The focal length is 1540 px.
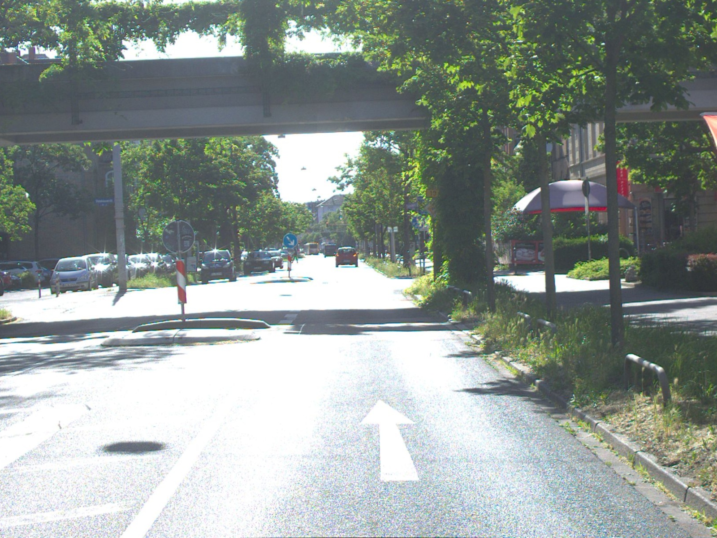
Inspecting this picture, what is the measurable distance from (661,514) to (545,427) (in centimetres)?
401

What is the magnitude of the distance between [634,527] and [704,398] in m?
3.13

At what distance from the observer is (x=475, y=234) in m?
38.0

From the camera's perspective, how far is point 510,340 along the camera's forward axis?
69.3 feet

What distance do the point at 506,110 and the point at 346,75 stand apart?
467 inches

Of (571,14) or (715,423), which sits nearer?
(715,423)

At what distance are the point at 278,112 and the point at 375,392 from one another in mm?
24061

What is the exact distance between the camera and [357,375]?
17726mm

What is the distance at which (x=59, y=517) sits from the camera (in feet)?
28.8

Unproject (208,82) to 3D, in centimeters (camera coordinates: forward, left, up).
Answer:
(3894, 380, 469)

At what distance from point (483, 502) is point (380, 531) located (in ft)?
3.95

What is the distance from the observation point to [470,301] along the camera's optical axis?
31.4 meters

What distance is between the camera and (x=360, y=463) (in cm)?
1076

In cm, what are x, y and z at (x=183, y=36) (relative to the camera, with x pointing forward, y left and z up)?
(4343, 495, 654)

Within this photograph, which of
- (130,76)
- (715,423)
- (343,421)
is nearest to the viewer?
(715,423)

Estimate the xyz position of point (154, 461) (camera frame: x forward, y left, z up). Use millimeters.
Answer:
(10886, 1447, -1351)

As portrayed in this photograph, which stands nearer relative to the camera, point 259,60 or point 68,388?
point 68,388

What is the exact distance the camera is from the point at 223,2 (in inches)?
1693

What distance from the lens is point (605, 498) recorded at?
928 centimetres

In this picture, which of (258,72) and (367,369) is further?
(258,72)

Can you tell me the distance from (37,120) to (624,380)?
27.8 metres

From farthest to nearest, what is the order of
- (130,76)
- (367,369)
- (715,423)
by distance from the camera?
1. (130,76)
2. (367,369)
3. (715,423)

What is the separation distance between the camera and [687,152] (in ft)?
182
